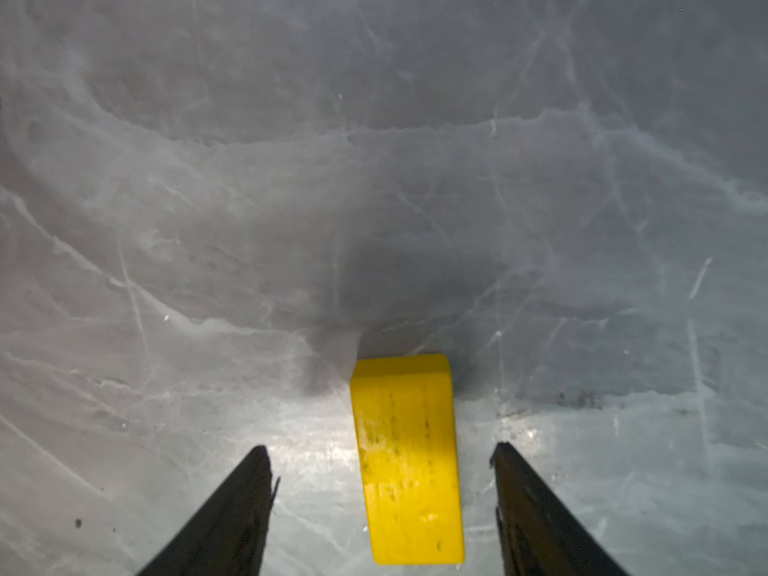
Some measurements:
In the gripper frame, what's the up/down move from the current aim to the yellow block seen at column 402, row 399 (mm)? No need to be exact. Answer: up by 15
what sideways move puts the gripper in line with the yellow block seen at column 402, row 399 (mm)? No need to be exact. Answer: right by 4
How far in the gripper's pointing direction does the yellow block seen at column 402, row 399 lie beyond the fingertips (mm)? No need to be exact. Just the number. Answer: 8
